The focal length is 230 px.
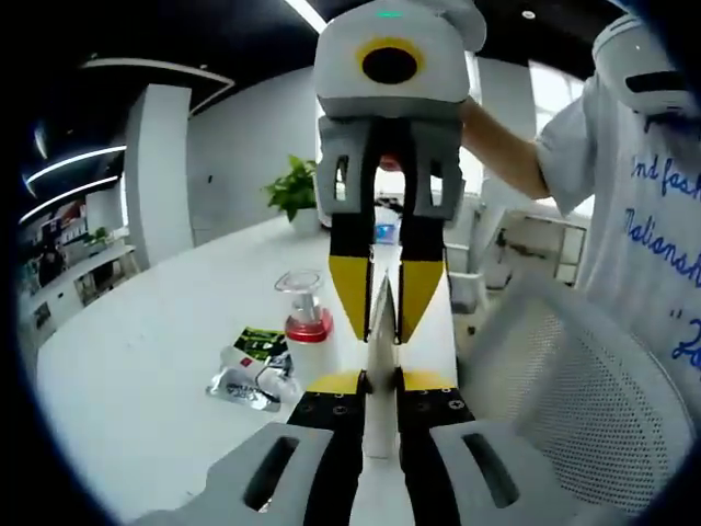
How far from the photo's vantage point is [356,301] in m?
0.119

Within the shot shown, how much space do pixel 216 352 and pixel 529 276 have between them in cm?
46.9

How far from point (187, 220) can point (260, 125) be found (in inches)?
55.77

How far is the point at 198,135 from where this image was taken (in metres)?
2.107

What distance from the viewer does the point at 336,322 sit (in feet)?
1.316

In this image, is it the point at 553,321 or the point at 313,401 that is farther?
the point at 553,321

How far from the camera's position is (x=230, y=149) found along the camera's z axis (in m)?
2.173

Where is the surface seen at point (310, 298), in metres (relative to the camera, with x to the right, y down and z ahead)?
(-0.046, 0.021, 0.169)

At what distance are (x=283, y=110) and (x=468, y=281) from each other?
8.335 feet

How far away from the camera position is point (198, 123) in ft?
6.730

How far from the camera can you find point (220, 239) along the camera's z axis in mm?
1053

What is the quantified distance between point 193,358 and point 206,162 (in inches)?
122.85

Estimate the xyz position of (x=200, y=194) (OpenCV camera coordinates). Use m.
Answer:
(-2.297, -1.008, 2.363)

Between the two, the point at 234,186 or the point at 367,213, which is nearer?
the point at 367,213

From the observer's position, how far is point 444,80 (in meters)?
0.077

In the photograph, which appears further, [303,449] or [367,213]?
[367,213]

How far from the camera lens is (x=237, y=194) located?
2.367m
